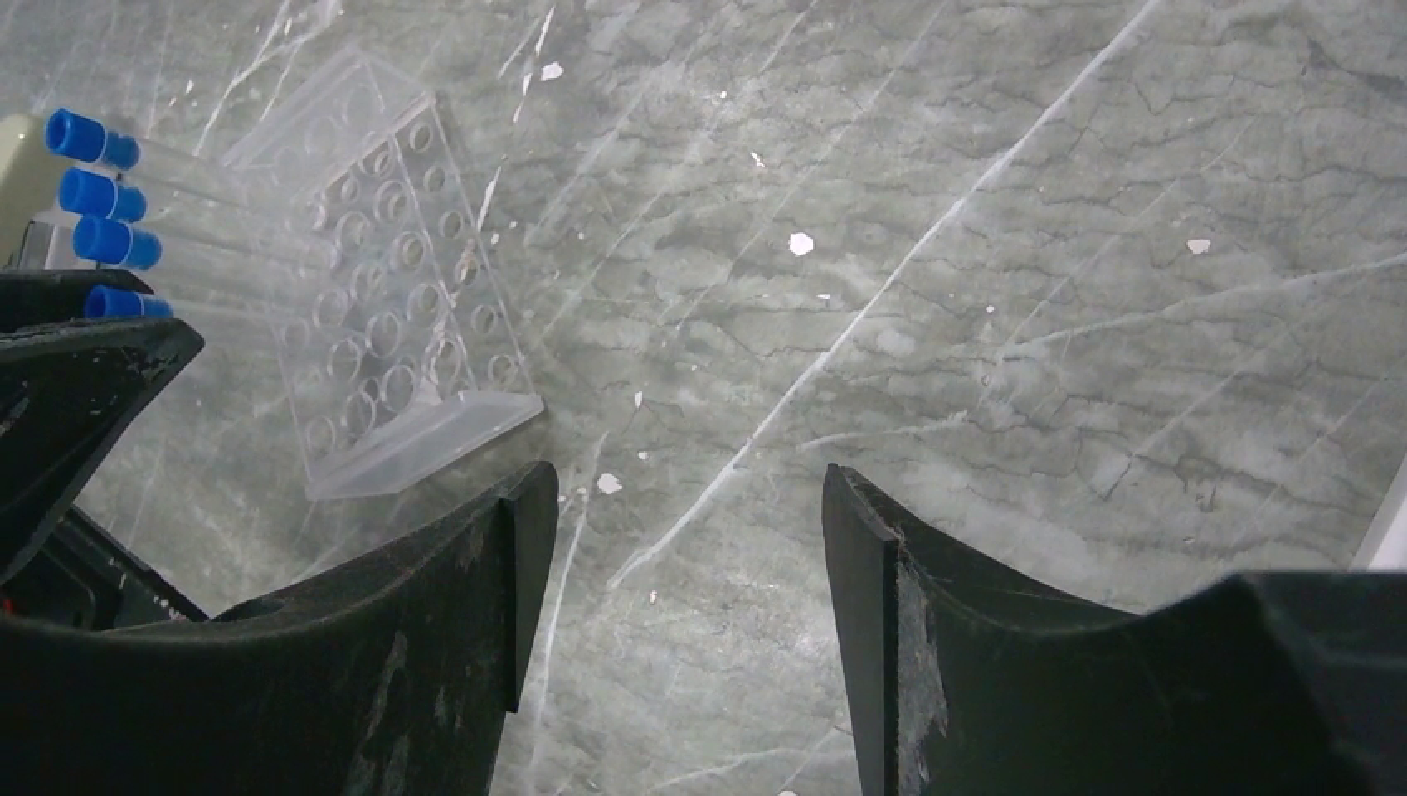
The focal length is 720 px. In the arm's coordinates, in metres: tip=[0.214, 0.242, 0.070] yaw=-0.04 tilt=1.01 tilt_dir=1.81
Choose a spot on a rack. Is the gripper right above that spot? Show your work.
Rack: at (390, 299)
Spot straight below the gripper: (784, 477)
Offset right in the picture ≈ -0.154 m
Offset up in the picture ≈ 0.065 m
Picture right, in the arm's axes = (cos(yaw), sin(yaw)) = (cos(-0.04), sin(-0.04)) = (0.999, -0.040)
Picture up, in the arm's axes = (-sin(yaw), cos(yaw)) = (0.040, 0.999)
Move = offset right × picture right + offset up × picture up = -0.154 × (0.999, -0.040) + 0.065 × (0.040, 0.999) = (-0.151, 0.071) m
Target = tip + move = (0.214, 0.242) + (-0.151, 0.071) = (0.063, 0.313) m
Length of the move = √((-0.151)² + 0.071²) = 0.167 m
Lined up (within 0.02 m)? 0.167 ≥ 0.02, so no
